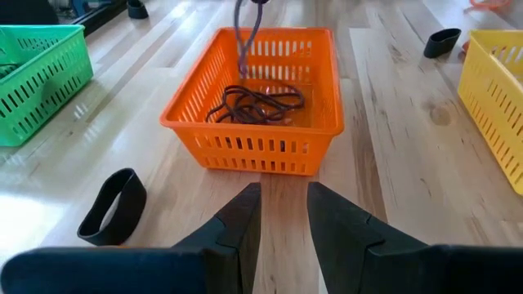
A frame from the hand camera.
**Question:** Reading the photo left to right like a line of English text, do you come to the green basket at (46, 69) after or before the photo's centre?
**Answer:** Before

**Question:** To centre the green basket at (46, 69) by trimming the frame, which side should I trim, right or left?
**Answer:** Right

